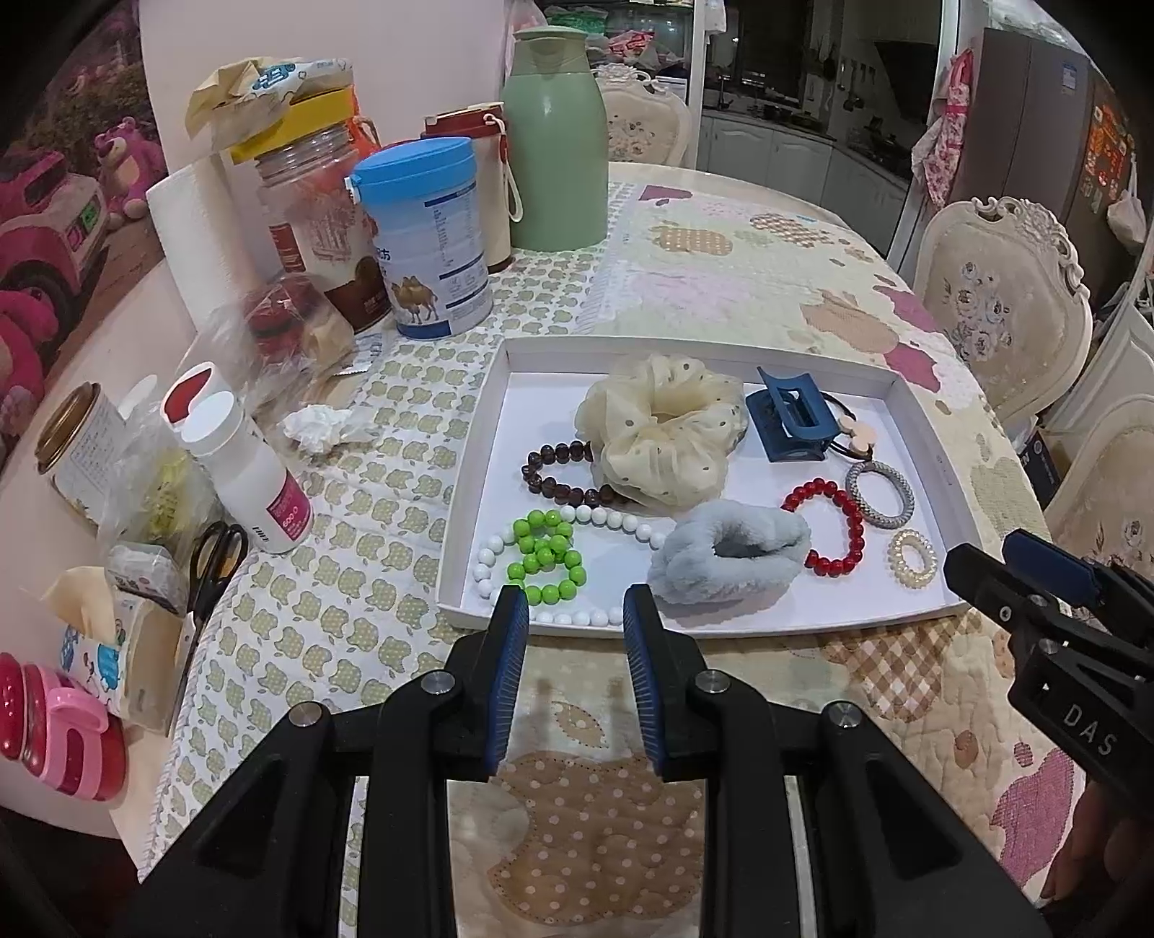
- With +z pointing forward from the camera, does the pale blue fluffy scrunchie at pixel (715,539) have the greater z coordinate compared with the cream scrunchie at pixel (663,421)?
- No.
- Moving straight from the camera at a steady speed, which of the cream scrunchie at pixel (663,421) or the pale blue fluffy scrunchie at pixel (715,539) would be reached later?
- The cream scrunchie.
